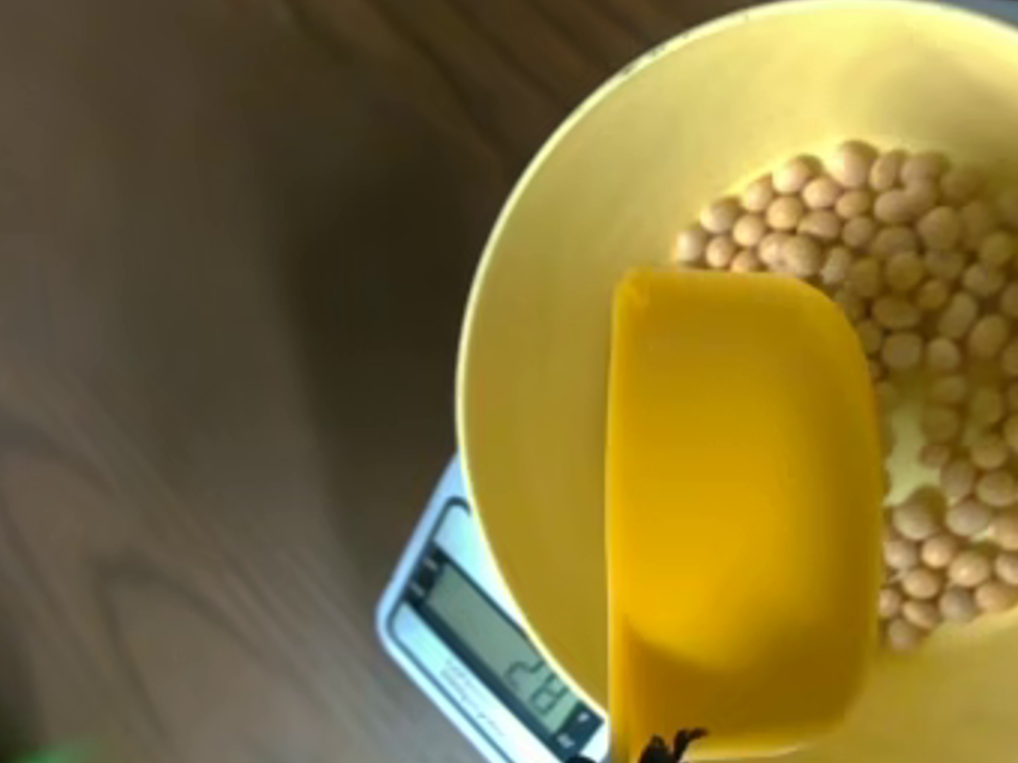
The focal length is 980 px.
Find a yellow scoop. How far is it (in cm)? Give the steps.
Position in the image: (741, 420)
Edges: (609, 537), (878, 537)
Apparent size = 878 - 609 = 269 px
True size ~ 3.2 cm
Distance = focal length * true size / apparent size = 980 * 3.2 / 269 = 11.7 cm
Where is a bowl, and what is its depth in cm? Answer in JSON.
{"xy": [806, 73], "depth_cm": 14.8}
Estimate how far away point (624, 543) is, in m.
0.11
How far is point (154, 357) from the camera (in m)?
0.34
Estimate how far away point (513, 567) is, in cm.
17.5
